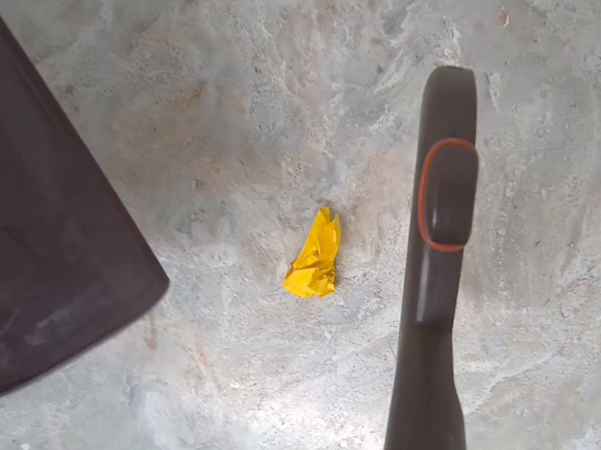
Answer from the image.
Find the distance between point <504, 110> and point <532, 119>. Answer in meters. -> 0.02 m
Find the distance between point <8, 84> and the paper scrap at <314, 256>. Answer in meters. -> 0.18 m
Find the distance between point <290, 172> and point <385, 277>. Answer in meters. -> 0.10 m
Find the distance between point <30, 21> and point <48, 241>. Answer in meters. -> 0.24 m
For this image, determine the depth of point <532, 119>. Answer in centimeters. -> 31 cm
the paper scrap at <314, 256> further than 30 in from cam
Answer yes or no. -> no
